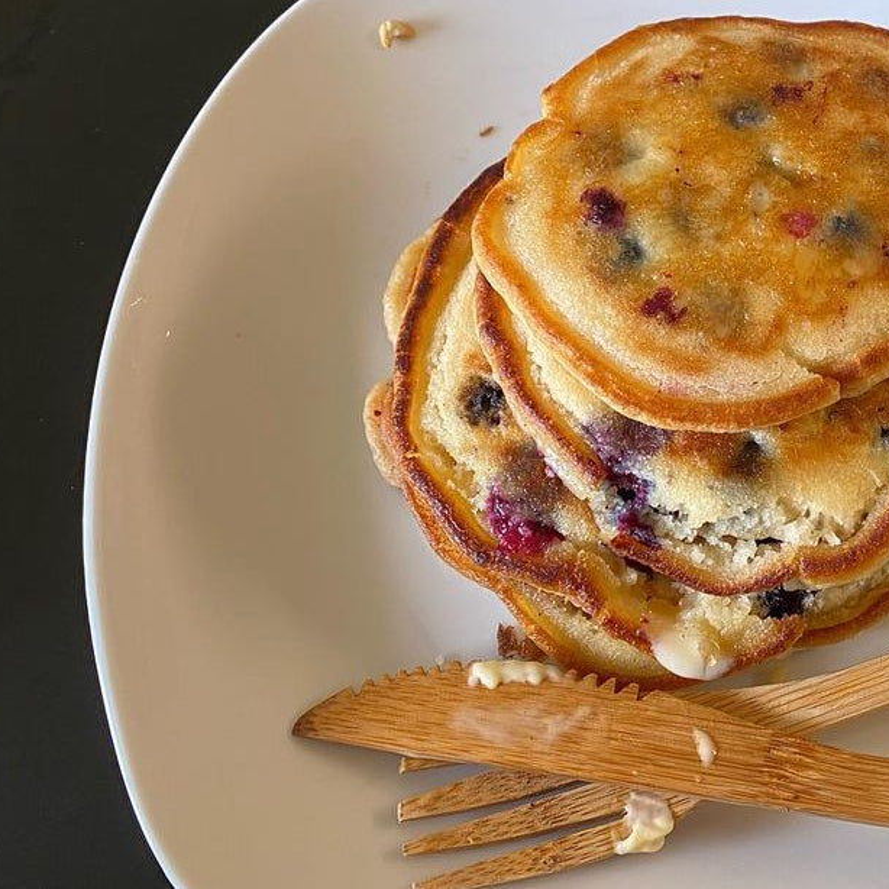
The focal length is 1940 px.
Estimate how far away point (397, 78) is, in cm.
41.6
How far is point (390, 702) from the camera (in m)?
0.346
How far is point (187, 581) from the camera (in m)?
0.352
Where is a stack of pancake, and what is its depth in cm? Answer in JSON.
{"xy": [713, 354], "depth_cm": 33.9}
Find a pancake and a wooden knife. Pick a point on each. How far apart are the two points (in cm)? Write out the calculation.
Pancake: pixel (519, 488), depth ≈ 35.4 cm
Wooden knife: pixel (844, 782), depth ≈ 34.2 cm
Offset in the image plane ≈ 7.7 cm
Depth offset = 35.4 − 34.2 = 1.2 cm
Distance = √(offset in the image plane² + depth offset²) = √(7.7² + 1.2²) = 7.8 cm
